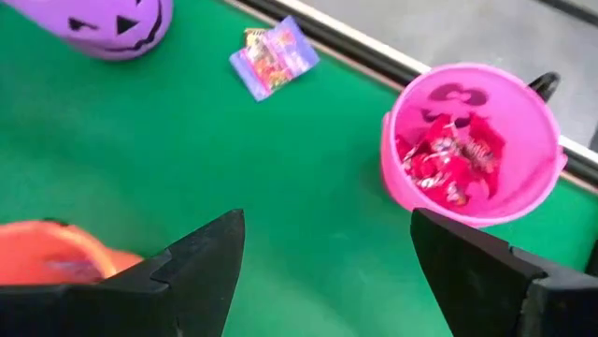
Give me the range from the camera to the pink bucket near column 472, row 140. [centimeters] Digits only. 32.8
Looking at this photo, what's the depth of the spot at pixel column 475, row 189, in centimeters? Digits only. 32.1
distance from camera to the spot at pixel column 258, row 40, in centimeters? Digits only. 40.2
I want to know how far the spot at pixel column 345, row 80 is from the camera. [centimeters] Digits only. 40.5
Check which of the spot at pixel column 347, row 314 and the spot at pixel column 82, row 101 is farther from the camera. spot at pixel column 82, row 101
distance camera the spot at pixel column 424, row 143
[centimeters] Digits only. 33.4
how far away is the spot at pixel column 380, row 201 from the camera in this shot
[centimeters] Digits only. 36.6
